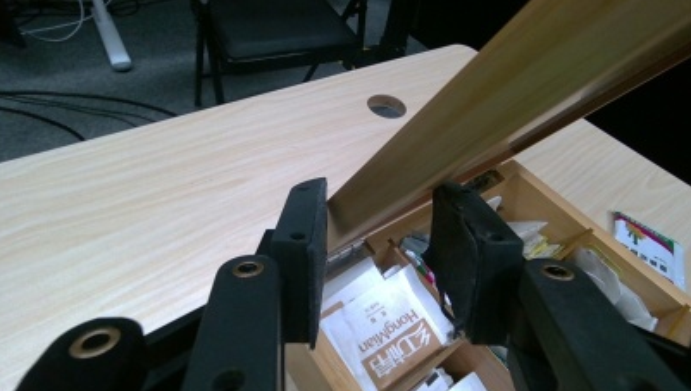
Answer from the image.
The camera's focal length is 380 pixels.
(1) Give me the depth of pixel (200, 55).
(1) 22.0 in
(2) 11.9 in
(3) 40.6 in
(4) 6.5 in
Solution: (3) 40.6 in
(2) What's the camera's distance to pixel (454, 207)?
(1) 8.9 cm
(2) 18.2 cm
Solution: (1) 8.9 cm
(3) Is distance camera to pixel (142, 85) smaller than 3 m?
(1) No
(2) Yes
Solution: (2) Yes
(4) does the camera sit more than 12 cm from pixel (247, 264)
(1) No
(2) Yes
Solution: (1) No
